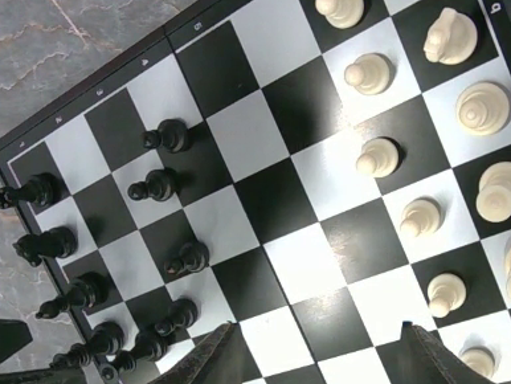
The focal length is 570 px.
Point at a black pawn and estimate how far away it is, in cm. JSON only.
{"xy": [155, 188], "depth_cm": 27.3}
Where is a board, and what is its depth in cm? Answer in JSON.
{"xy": [315, 276], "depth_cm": 26.5}
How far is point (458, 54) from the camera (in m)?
0.21
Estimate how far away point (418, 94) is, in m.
0.22
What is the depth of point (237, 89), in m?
0.25
